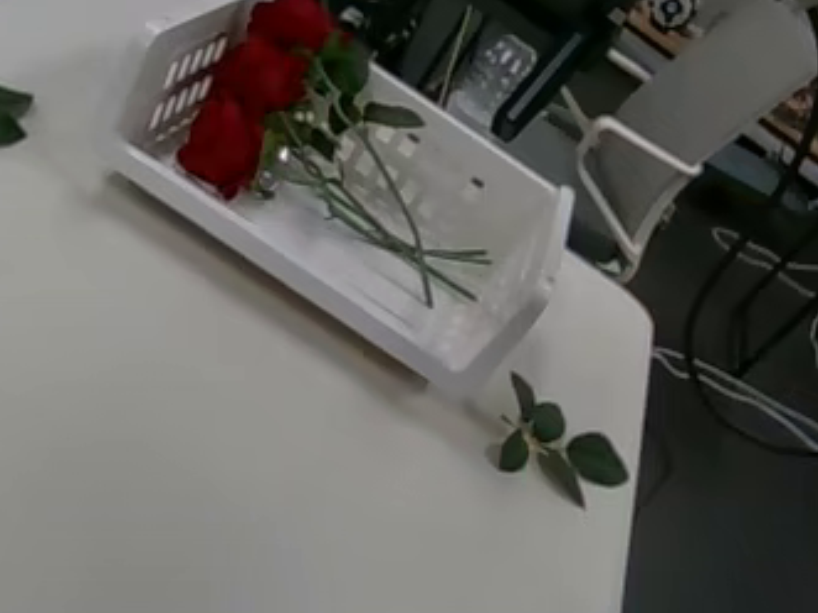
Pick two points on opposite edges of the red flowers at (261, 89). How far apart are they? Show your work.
Physical span ~ 7.2 cm
Opposite edges: (218, 64), (291, 106)
Apparent span = sqrt((291 - 218)**2 + (106 - 64)**2) = 84 px
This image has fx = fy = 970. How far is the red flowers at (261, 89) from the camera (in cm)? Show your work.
Distance = focal length * physical span / apparent span = 970 * 7.2 / 84 = 83.1 cm
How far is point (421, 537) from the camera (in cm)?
64.6
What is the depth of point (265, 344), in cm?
71.4
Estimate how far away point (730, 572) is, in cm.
231.8
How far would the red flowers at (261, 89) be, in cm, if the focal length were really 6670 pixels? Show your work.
Distance = focal length * physical span / apparent span = 6670 * 7.2 / 84 = 571.7 cm
